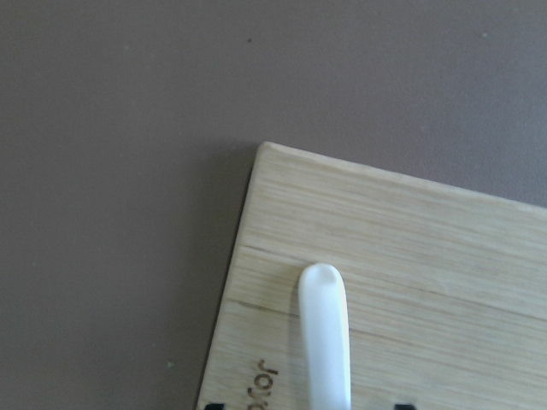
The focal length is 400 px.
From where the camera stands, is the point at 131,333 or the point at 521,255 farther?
the point at 131,333

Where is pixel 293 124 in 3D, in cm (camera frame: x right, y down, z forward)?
(0.8, -3.3, 16.4)

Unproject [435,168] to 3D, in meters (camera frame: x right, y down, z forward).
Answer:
(0.067, -0.015, 0.164)

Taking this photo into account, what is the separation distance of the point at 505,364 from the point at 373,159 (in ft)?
0.32

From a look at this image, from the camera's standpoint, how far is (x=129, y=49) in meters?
0.16

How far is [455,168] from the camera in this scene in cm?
16.4

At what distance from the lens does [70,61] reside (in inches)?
6.47

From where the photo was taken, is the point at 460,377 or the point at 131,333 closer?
the point at 460,377

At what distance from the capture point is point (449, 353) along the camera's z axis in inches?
6.11

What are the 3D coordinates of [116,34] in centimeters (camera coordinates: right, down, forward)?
(-6.5, -7.0, 16.2)

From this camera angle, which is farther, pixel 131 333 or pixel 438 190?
pixel 131 333

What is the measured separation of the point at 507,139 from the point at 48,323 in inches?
8.45

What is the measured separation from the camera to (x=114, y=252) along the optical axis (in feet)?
0.57

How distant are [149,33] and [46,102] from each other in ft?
0.17

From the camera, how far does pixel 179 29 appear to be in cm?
16.1

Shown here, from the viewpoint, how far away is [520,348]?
0.506ft

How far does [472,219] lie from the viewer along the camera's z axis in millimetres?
149

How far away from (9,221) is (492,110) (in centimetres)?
21.1

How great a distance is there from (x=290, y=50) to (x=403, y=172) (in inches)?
2.70

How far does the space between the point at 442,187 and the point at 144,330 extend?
0.459ft

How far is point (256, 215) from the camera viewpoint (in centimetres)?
15.1
